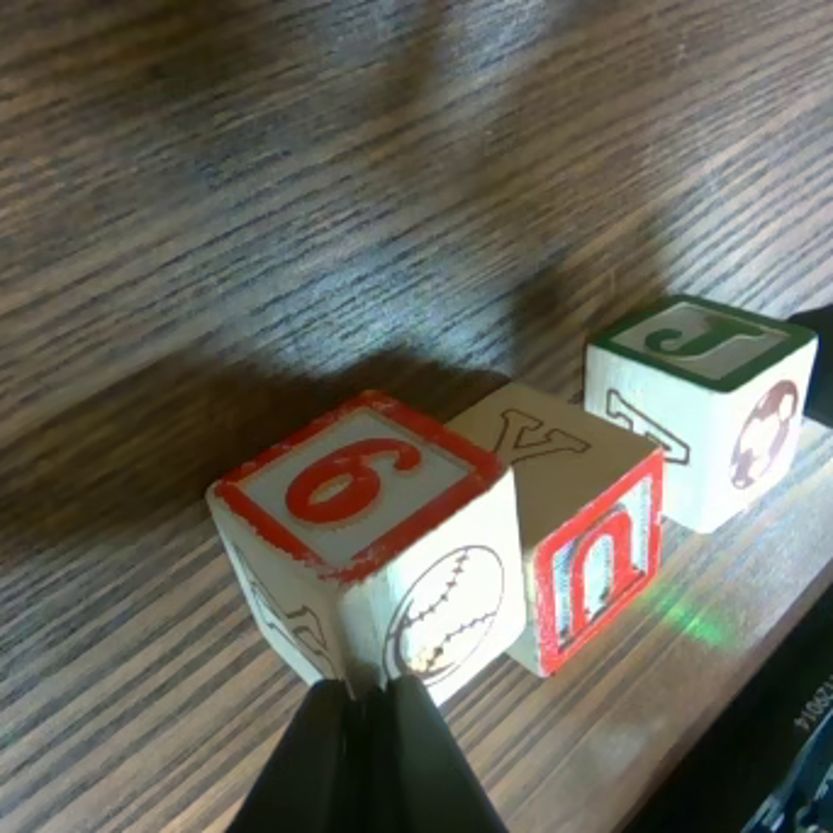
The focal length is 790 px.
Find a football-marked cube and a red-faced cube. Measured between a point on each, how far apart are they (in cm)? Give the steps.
Football-marked cube: pixel (697, 364), depth: about 13.4 cm
Red-faced cube: pixel (583, 463), depth: about 11.5 cm
Gap in the image plane: about 3.0 cm
Depth gap = 13.4 - 11.5 = 1.9 cm
Straight-line distance = sqrt(gap in the image plane^2 + depth gap^2) = sqrt(3.0^2 + 1.9^2) = 3.6 cm
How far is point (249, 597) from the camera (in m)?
0.11
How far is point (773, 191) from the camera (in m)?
0.17
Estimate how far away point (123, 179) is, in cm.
8.2
